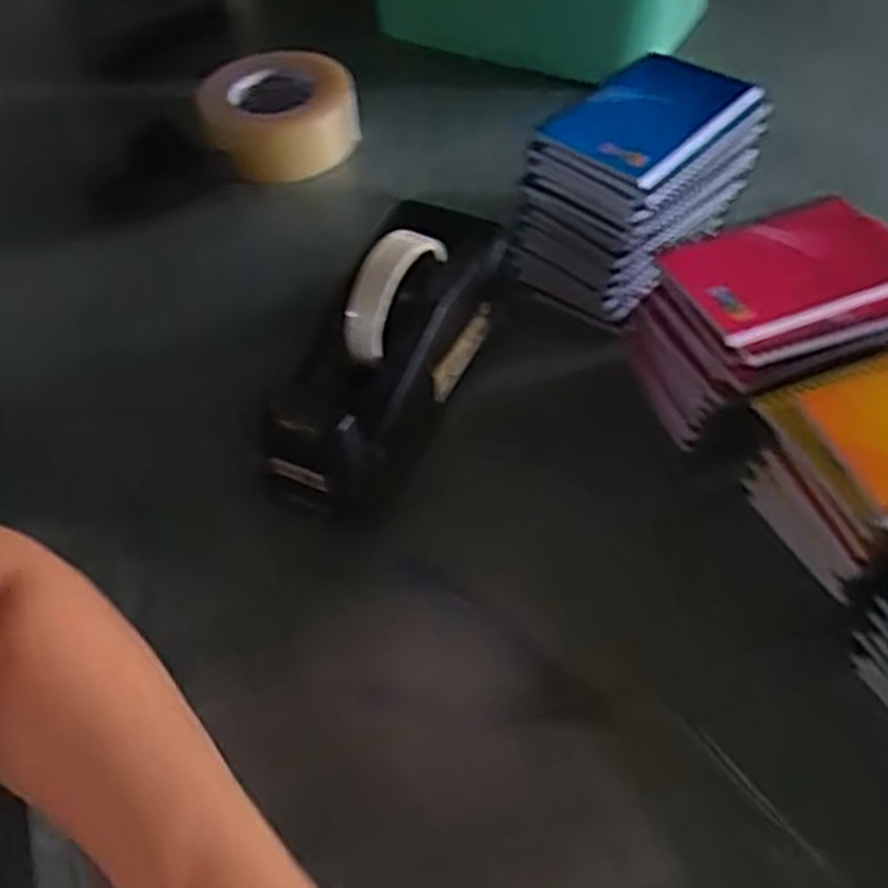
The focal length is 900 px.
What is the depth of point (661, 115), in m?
0.567
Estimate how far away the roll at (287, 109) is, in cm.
77.2
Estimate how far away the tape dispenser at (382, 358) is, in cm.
54.1
